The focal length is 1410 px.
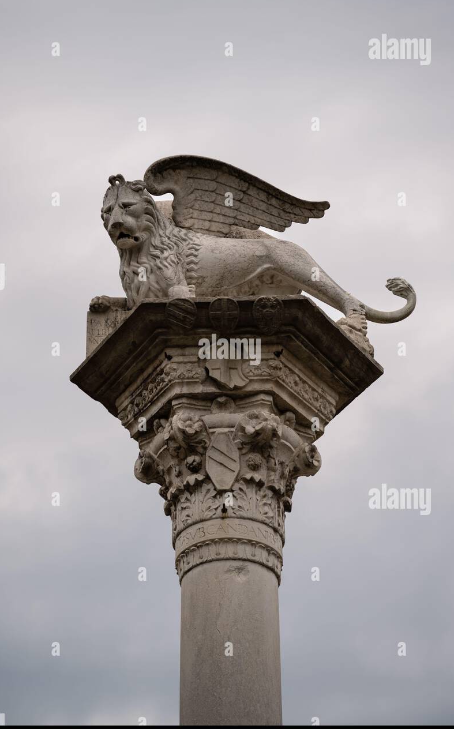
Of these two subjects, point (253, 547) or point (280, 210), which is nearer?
point (253, 547)

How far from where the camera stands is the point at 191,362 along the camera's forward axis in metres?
12.1

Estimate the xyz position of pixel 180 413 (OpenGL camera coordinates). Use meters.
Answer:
(-0.39, -0.41, -11.83)

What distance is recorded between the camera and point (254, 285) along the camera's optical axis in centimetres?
1307

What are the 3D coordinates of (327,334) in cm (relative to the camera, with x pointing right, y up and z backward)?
(87, 26, -1219)

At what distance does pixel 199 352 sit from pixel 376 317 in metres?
2.08

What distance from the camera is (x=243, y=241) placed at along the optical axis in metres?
13.2

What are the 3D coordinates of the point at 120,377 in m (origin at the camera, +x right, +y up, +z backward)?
(-0.94, -0.12, -12.52)

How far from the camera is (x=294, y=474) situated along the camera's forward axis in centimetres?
1205

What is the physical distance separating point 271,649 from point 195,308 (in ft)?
9.47

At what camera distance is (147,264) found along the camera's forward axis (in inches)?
501

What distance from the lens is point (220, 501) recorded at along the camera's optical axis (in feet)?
37.7

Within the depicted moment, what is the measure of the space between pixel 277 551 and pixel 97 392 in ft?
7.55

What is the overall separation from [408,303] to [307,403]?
1.72 meters

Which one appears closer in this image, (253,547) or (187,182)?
(253,547)

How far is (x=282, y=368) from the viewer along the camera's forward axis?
12.1 meters

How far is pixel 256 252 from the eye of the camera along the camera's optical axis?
42.7 ft

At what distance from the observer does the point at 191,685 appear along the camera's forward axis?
1089cm

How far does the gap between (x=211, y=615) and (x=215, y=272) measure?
3.33m

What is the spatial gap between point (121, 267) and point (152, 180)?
3.55ft

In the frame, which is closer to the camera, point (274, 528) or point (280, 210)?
point (274, 528)
